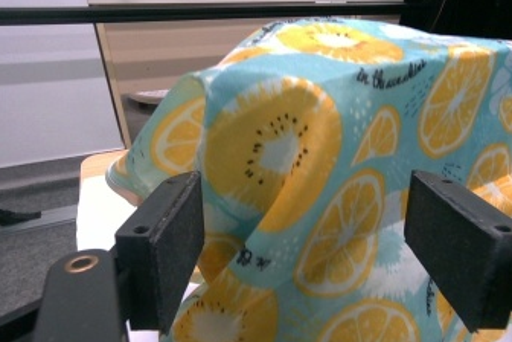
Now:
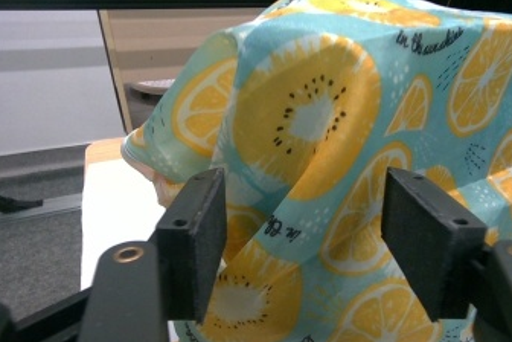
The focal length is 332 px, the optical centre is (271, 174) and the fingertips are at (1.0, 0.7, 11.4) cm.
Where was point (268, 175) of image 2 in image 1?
[242, 204]
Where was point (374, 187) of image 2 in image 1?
[345, 212]
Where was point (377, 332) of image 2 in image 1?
out of view
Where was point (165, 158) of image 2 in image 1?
[146, 185]
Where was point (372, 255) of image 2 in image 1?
[348, 277]
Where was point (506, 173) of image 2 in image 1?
[484, 189]
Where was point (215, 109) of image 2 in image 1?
[192, 140]
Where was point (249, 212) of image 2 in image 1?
[226, 239]
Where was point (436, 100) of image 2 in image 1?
[405, 126]
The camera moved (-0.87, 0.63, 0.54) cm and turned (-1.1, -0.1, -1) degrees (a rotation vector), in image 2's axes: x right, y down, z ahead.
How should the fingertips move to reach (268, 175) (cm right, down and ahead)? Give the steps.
Match in image 1: (242, 204)
Lens distortion: small
Corrected for the turn = (242, 204) rotated by (1.1, 0.1, 1) degrees = (242, 197)
Parallax in x = 242 - 268 = -26 px
Pixels from centre = 242 - 271 = -29 px
Depth = (focal length · move right - pixels from centre · move ahead) / parallax = (332 · (-0.87) - (-29) · 0.54) / (-26) = (-288.84 - (-15.66)) / (-26) = -273.18 / (-26) = 10.5 cm
Right of the camera = (x - centre x) · depth / focal length = (268 - 271) · 10.5 / 332 = -0.1 cm
Down from the camera = (y - centre y) · depth / focal length = (175 - 174) · 10.5 / 332 = 0.0 cm
Offset = (right, down, depth) - fingertips = (-0.1, 0.0, 10.5) - (1.0, 0.7, 11.4) = (-1.1, -0.7, -0.9) cm
Would closing now pinch that exact spot? yes
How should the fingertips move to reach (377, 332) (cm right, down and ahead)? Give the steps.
Match in image 1: out of view, so can't triangulate
Depth by eye ≈ 13.2 cm
Right of the camera = (x - centre x) · depth / focal length = (377 - 271) · 13.2 / 332 = 4.2 cm
Down from the camera = (y - centre y) · depth / focal length = (332 - 174) · 13.2 / 332 = 6.3 cm
Offset = (right, down, depth) - fingertips = (4.2, 6.3, 13.2) - (1.0, 0.7, 11.4) = (3.2, 5.6, 1.8) cm
Would closing now pinch that exact spot? no
